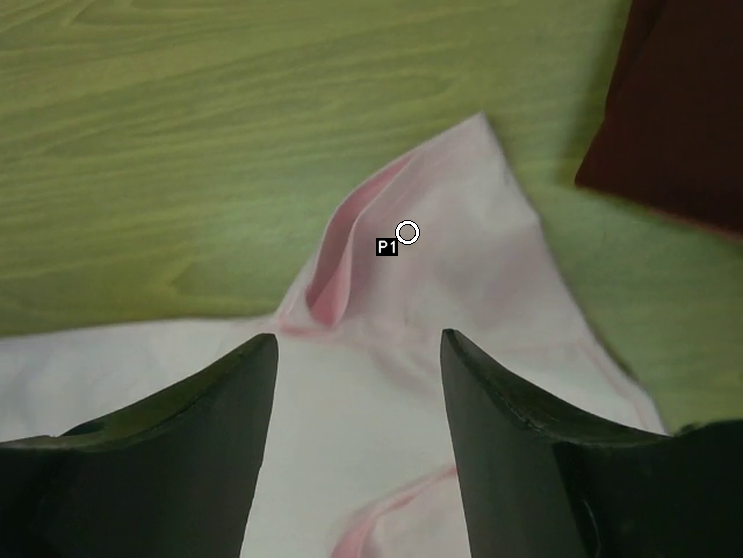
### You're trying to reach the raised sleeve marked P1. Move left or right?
right

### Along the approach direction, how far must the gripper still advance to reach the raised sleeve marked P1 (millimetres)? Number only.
104

